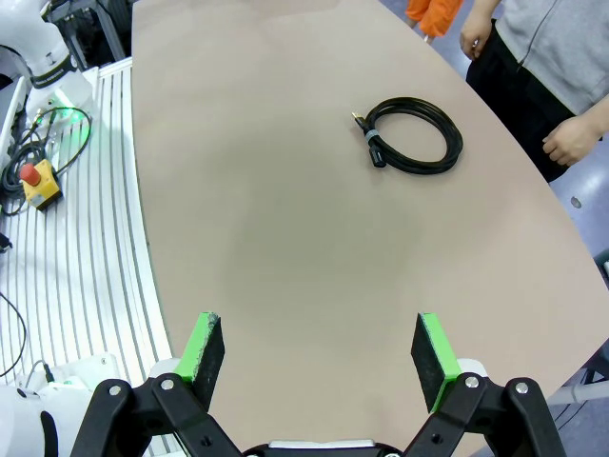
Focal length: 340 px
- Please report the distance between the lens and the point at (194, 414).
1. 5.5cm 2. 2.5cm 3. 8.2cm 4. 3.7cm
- 3
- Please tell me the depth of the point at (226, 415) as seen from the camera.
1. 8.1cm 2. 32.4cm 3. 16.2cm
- 2
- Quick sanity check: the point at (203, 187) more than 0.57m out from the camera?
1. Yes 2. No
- 2
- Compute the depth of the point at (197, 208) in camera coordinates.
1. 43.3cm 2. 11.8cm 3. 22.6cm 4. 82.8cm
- 1
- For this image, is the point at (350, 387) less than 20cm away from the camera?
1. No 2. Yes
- 1
